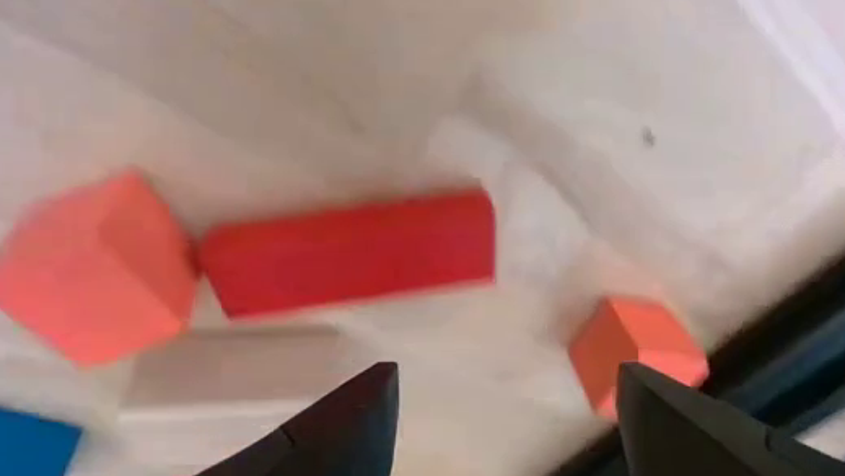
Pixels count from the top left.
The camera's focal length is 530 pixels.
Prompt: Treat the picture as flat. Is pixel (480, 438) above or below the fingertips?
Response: below

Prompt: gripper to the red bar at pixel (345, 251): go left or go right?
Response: left

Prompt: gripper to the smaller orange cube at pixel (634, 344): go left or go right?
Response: right

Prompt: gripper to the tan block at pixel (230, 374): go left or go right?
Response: left

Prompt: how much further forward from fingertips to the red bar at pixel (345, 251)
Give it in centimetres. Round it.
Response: about 4 cm

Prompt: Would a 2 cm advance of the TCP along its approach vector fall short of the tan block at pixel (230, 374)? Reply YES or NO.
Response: YES

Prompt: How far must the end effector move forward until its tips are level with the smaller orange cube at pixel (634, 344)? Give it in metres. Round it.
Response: about 0.07 m

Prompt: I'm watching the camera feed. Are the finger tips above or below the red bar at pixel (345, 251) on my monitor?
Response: below

